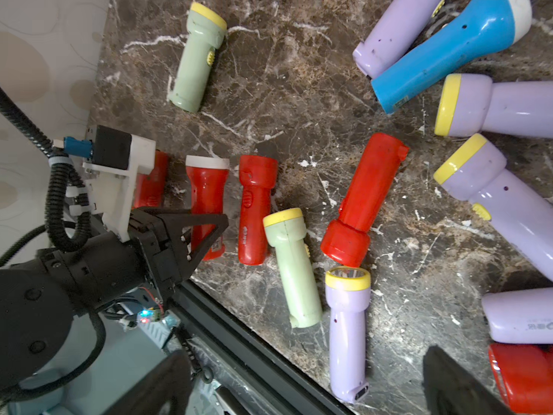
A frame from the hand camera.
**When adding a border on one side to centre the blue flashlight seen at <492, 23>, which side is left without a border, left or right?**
Left

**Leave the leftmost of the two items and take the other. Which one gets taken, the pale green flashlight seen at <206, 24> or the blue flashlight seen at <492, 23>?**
The blue flashlight

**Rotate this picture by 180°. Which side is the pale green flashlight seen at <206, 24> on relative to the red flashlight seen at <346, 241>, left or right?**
Right

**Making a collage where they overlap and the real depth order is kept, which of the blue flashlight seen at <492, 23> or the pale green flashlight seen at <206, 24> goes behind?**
The pale green flashlight

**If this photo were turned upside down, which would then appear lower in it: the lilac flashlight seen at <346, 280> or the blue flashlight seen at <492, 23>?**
The blue flashlight

